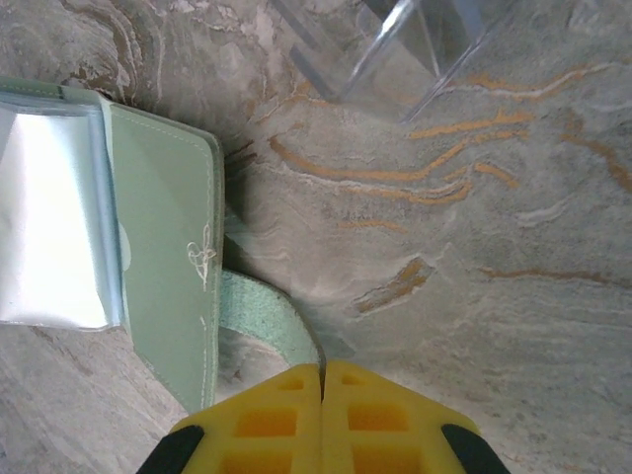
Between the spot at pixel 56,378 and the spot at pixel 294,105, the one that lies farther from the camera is the spot at pixel 56,378.
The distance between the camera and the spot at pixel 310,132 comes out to 9.5cm.
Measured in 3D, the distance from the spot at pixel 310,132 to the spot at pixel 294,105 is 0.8cm.
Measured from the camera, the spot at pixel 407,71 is 7.7cm away.
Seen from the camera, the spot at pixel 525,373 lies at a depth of 7.9cm.
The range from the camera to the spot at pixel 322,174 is 9.6cm.
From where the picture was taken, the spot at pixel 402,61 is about 7.8cm away.
